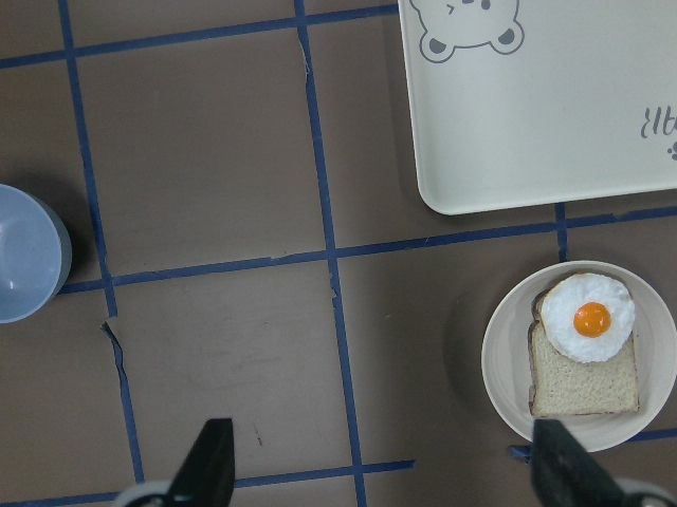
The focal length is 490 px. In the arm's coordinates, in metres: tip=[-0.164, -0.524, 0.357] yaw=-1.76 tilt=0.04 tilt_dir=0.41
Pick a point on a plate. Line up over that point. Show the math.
Plate: pixel (506, 374)
Going straight down, the gripper lands at: (360, 282)
Gap right in the picture ≈ 0.154 m
Gap up in the picture ≈ -0.099 m
Picture right, in the arm's axes = (cos(yaw), sin(yaw)) = (cos(-1.76), sin(-1.76)) = (-0.188, -0.982)
Picture up, in the arm's axes = (-sin(yaw), cos(yaw)) = (0.982, -0.188)
Move = gap right · picture right + gap up · picture up = 0.154 · (-0.188, -0.982) + (-0.099) · (0.982, -0.188) = (-0.126, -0.133) m
Goal = tip + move = (-0.164, -0.524) + (-0.126, -0.133) = (-0.290, -0.657) m
Length of the move = √((-0.126)² + (-0.133)²) = 0.183 m
Already lined up (within 0.02 m)? 0.183 ≥ 0.02, so no
